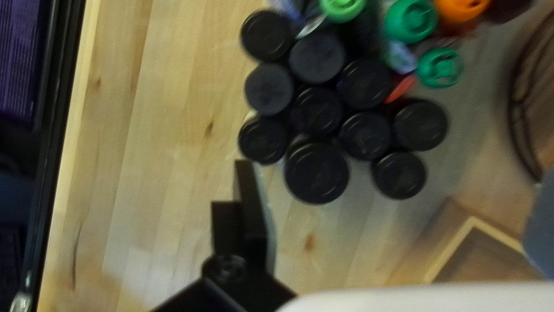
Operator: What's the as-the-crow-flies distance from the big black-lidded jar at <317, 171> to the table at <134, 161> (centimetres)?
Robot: 23.2
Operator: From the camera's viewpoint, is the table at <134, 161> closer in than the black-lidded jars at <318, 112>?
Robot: No.
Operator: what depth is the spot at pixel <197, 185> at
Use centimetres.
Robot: 55.7
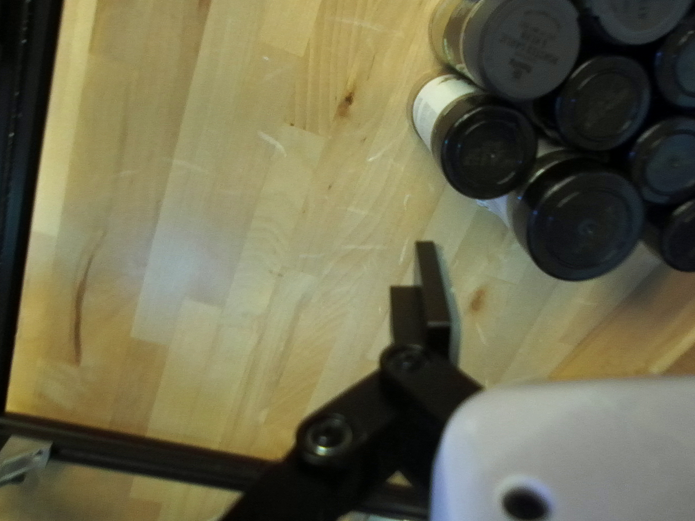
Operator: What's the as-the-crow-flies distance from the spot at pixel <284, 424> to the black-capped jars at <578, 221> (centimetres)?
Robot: 29.8
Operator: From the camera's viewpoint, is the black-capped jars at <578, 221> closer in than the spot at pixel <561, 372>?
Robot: Yes.
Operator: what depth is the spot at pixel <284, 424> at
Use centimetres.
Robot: 43.6
